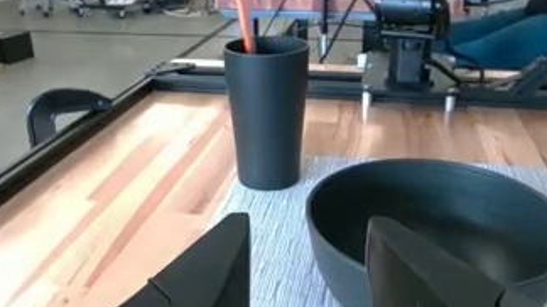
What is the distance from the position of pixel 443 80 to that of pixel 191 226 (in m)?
0.460

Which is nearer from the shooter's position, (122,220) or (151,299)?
(151,299)

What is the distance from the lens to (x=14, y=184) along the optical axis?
530mm

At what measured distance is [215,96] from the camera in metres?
0.796

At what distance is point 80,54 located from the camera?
4774 millimetres

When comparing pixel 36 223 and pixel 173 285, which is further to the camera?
pixel 36 223

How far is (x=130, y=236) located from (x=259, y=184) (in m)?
0.133

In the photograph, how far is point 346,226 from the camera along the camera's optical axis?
37.7 cm

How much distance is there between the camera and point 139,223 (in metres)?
0.476

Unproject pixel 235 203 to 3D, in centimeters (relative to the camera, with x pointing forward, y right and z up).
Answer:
(50.4, -3.5, -4.6)

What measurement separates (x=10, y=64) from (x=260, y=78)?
4.716m

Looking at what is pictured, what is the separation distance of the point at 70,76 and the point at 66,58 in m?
0.550

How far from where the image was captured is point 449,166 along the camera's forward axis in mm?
389

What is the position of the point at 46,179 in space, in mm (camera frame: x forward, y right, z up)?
(556, -233, -27)

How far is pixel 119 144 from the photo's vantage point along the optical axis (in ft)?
2.098

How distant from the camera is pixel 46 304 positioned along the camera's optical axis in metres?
0.380

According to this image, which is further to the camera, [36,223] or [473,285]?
[36,223]

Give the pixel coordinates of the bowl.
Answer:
(443, 233)
